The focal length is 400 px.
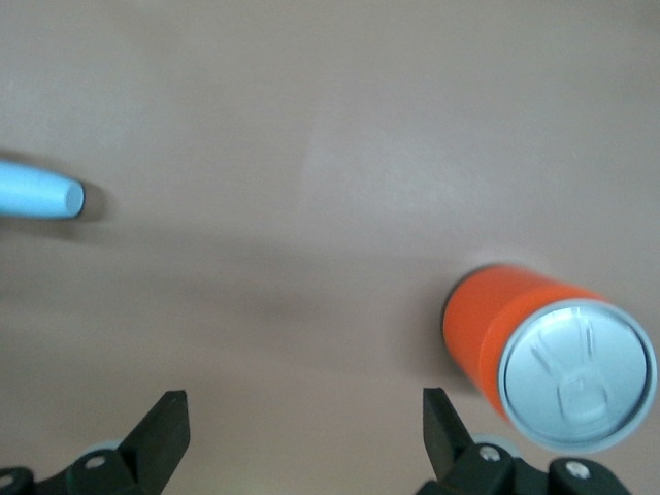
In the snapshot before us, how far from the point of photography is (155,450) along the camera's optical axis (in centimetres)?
12.3

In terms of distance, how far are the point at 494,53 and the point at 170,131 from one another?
0.493m

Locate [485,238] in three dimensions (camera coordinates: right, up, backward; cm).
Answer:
(23.3, 1.6, -60.9)

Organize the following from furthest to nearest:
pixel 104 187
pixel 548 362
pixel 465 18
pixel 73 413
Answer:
pixel 73 413, pixel 104 187, pixel 465 18, pixel 548 362

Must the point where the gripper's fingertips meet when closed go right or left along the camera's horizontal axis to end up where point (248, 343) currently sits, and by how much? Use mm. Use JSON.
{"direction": "left", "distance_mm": 124}

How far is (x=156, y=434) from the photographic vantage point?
4.85 inches

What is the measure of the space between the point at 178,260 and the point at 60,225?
196 mm

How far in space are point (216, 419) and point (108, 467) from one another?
612mm

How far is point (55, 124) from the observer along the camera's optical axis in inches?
23.81

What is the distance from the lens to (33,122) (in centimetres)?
60.5

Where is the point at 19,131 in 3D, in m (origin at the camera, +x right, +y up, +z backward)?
(-0.481, 0.181, -0.607)

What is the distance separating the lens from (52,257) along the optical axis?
630mm

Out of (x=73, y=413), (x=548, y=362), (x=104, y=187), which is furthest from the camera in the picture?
(x=73, y=413)

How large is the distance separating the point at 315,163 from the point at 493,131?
27.0 cm

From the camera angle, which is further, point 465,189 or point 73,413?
point 73,413

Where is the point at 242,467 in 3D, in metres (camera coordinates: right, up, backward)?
(-0.150, -0.366, -0.664)

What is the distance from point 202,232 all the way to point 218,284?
0.276 ft

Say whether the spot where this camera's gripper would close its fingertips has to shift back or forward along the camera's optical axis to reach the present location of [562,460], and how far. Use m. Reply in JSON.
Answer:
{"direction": "back", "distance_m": 0.060}

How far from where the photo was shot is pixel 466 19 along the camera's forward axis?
1.876 ft

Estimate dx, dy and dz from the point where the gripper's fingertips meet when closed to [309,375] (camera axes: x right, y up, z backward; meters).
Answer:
(-0.026, -0.144, -0.478)

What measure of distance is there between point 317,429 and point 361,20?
63.7 centimetres

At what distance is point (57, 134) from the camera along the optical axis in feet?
1.990

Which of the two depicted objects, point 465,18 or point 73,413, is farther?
point 73,413

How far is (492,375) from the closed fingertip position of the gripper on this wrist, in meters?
0.337

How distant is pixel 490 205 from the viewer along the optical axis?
23.72 inches

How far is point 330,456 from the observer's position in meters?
0.657
